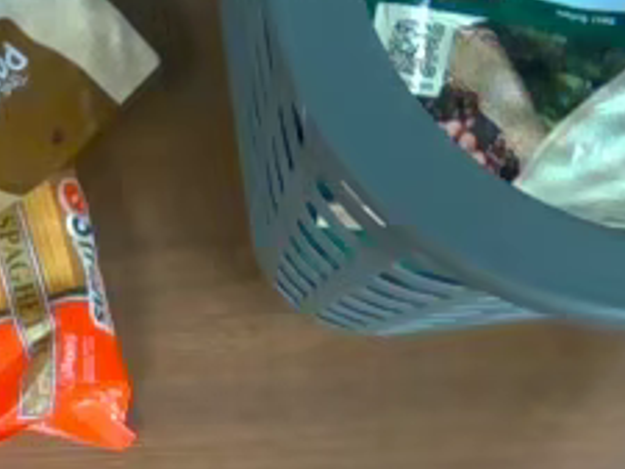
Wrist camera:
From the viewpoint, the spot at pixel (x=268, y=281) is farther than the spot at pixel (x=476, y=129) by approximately 2.7 inches.
